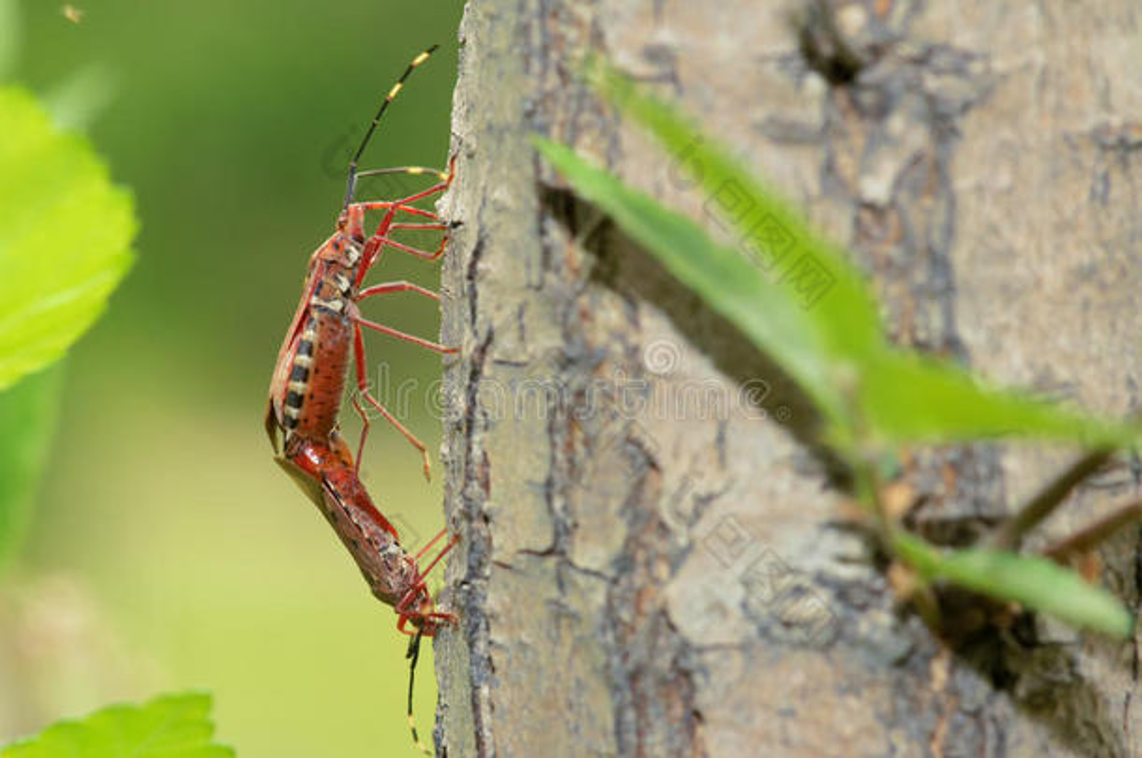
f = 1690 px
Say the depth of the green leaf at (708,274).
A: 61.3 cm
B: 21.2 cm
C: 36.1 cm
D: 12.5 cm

D

